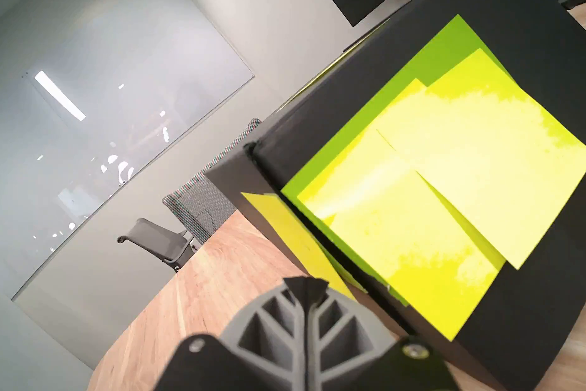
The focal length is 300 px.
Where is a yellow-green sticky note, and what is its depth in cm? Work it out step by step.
Position in the image: (486, 145)
Opposite edges: (427, 87), (558, 213)
Apparent size = sqrt((558 - 427)**2 + (213 - 87)**2) = 182 px
True size ~ 7.5 cm
Distance = focal length * true size / apparent size = 300 * 7.5 / 182 = 12.4 cm
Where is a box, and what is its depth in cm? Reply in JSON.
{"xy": [514, 333], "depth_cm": 11.0}
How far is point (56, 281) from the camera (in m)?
2.117
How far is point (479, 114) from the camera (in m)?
0.126
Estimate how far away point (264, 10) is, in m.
2.022
